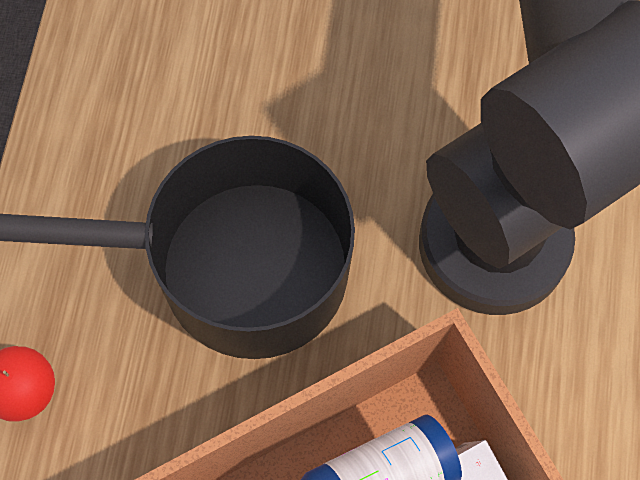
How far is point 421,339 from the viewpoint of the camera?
33.30 inches

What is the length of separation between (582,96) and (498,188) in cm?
15.5

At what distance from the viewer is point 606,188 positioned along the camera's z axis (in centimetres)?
66.2

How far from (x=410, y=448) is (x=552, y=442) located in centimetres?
19.7

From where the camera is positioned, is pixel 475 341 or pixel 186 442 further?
pixel 186 442

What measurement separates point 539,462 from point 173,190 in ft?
1.22

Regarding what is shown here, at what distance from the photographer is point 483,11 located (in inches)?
42.84

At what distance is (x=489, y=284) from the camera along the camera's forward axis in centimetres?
95.1

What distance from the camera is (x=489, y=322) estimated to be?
0.98m

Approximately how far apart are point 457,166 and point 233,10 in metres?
0.38

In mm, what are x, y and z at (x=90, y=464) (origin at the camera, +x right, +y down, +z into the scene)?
(-191, 187, 930)

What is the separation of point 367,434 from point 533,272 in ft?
0.65

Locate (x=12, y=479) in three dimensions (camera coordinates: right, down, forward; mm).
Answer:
(-255, 198, 925)

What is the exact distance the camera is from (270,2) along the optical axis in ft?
3.58

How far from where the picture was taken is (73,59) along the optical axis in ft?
3.50

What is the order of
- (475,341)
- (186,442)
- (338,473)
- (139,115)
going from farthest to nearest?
1. (139,115)
2. (186,442)
3. (475,341)
4. (338,473)

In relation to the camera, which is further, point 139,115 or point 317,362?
point 139,115

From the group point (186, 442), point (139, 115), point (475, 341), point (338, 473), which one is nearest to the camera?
point (338, 473)

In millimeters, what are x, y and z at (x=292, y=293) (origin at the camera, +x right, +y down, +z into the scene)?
(-24, 47, 980)

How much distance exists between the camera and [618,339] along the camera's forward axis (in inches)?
38.24

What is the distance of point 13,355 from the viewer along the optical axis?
908mm

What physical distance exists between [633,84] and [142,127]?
1.708 feet
